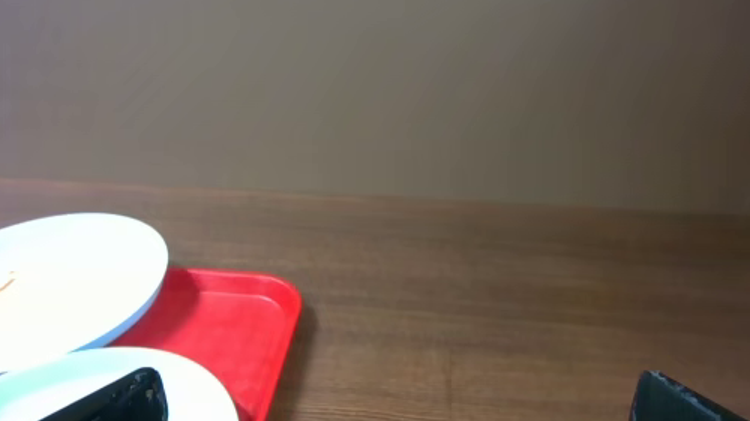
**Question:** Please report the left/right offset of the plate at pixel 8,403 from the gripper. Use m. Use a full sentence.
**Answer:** Lining my fingers up with the plate at pixel 8,403 takes a sideways move of 0.233 m to the left.

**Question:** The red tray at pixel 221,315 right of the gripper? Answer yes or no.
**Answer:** no

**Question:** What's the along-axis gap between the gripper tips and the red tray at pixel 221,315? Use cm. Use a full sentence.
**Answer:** For the fingertips to be even with the red tray at pixel 221,315, the arm must advance 24.7 cm.

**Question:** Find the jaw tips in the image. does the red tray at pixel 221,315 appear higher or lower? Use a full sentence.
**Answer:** The red tray at pixel 221,315 is higher in the image.

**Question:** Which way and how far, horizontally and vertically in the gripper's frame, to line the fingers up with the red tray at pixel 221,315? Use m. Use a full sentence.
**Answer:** To center the red tray at pixel 221,315 on the tool axis, the gripper moves 0.144 m to the left and 0.163 m down.

